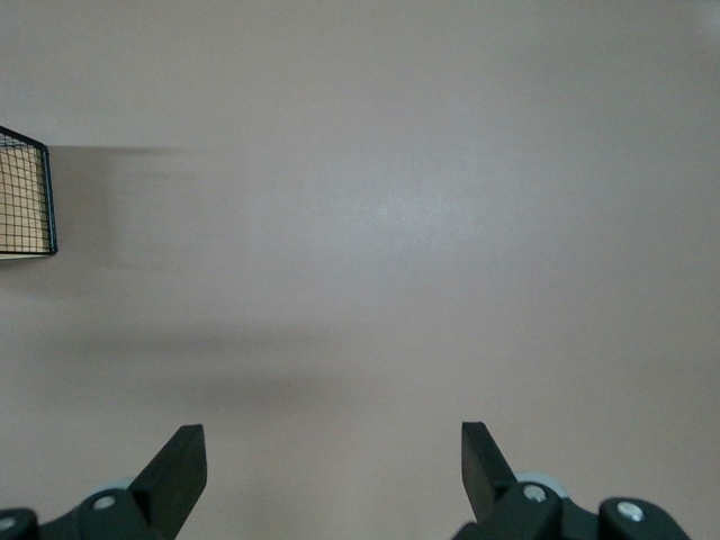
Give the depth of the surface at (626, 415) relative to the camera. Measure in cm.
66.4 cm

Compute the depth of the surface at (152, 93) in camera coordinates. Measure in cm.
61.8 cm

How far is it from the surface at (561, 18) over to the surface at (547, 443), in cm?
63.9 cm

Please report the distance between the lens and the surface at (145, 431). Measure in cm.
63.1 cm

